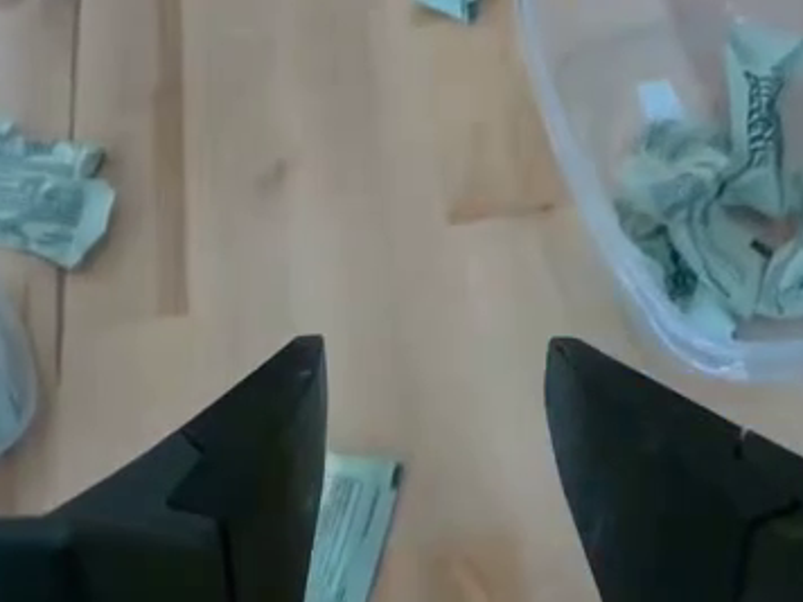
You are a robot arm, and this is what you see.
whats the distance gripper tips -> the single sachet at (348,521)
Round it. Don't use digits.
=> four inches
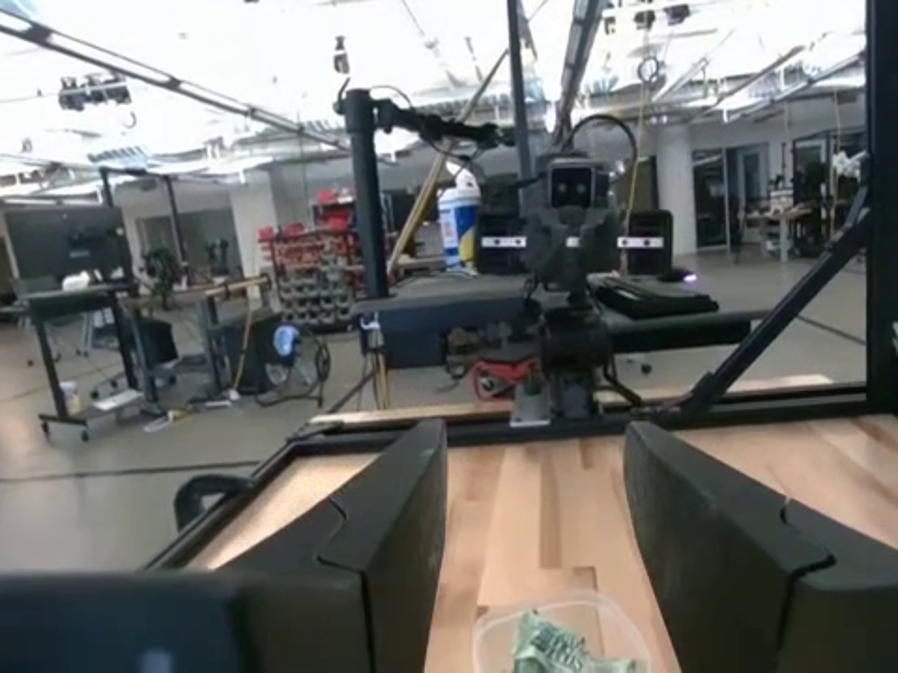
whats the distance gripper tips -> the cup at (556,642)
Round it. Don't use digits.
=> nine inches
